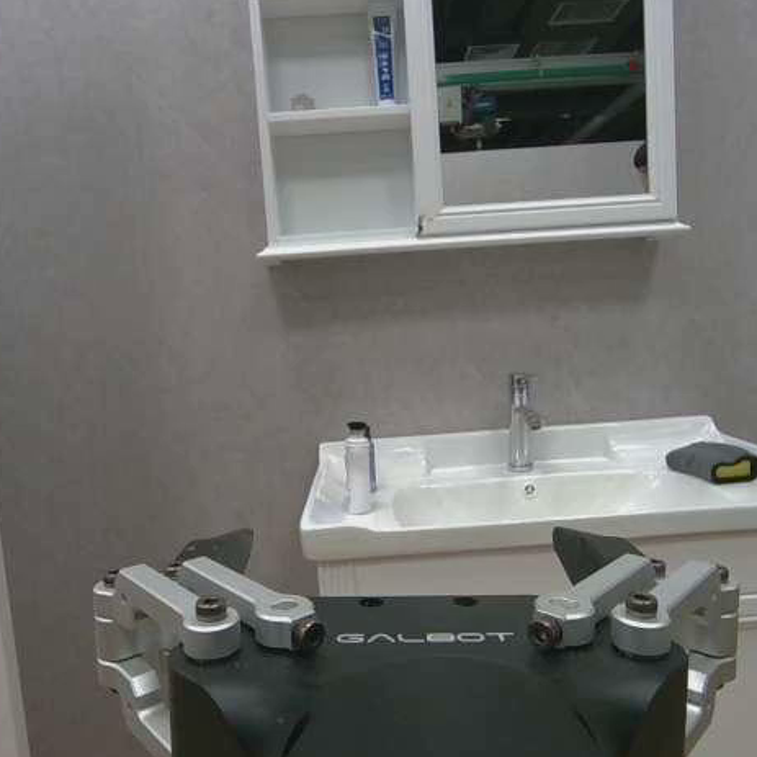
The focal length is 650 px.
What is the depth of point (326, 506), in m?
1.012
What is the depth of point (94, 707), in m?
1.386
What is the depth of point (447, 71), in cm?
116.3
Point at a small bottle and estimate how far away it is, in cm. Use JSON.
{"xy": [358, 442], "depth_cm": 102.3}
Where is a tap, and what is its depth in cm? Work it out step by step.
Position in the image: (525, 421)
Opposite edges: (524, 471), (527, 375)
Size in the image = √((527 − 524)² + (471 − 375)²) = 96 px
True size ≈ 19.0 cm
Distance from the camera = focal length × true size / size in the image = 650 × 19.0 / 96 = 128.6 cm
